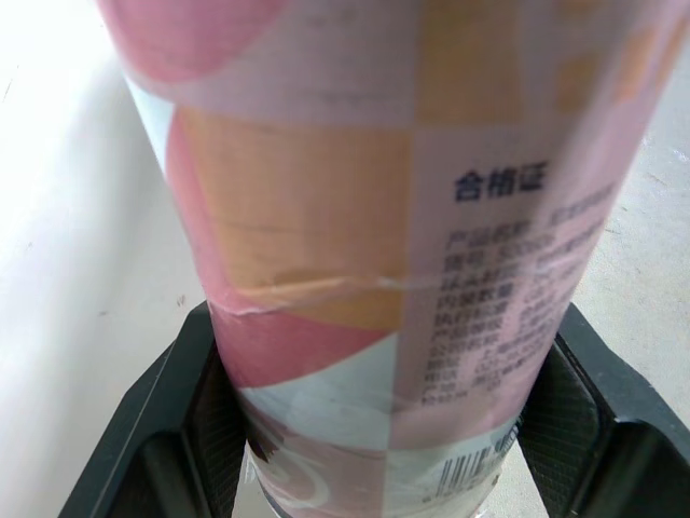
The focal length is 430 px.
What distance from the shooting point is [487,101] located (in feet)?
0.131

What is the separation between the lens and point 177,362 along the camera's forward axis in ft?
0.212

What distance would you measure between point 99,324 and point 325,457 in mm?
118

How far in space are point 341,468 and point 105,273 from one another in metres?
0.130

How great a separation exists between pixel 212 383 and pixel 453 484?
0.131 feet

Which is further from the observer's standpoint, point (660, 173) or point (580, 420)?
point (660, 173)

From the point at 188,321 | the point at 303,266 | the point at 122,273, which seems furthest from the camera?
the point at 122,273

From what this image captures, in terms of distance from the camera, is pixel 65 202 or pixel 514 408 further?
pixel 65 202

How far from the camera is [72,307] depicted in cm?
14.9

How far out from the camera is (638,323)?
0.405 feet

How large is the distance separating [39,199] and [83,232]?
31 mm

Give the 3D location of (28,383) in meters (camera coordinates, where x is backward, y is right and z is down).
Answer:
(-0.138, -0.104, 0.041)

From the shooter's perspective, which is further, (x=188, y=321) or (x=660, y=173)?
(x=660, y=173)

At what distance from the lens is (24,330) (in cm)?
14.7

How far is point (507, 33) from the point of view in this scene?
37 mm

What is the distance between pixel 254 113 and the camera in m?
0.043

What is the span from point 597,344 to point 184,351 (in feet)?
0.210

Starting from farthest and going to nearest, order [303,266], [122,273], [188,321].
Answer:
[122,273], [188,321], [303,266]

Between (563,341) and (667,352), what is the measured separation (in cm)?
8.0

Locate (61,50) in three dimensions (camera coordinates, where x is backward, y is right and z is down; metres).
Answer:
(-0.212, -0.143, -0.105)

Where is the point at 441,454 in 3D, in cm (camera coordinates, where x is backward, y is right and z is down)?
(-5.9, 1.4, 2.8)

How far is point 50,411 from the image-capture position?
0.133m

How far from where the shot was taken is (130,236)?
0.159 meters
